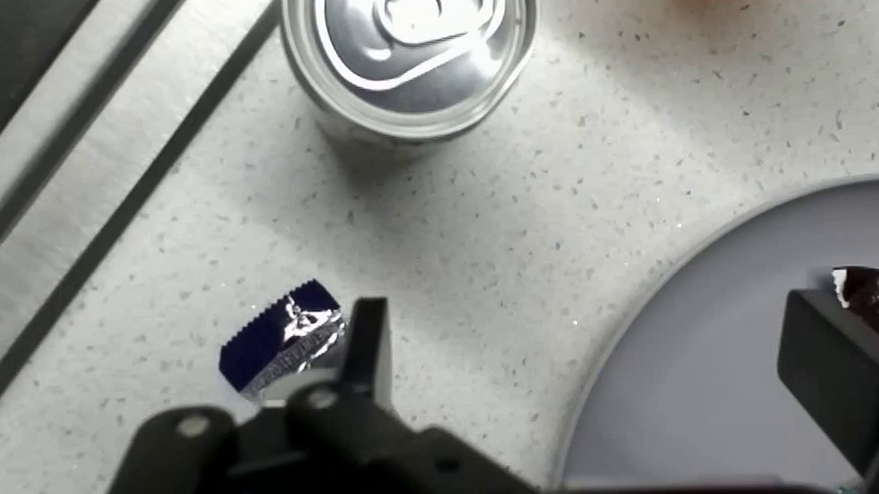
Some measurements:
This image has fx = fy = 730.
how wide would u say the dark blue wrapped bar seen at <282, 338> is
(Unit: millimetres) Around 24 millimetres, I'd say.
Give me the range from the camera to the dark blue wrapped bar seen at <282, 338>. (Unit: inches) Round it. 10 inches, roughly.
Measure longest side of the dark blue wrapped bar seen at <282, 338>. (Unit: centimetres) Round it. Maybe 4 centimetres.
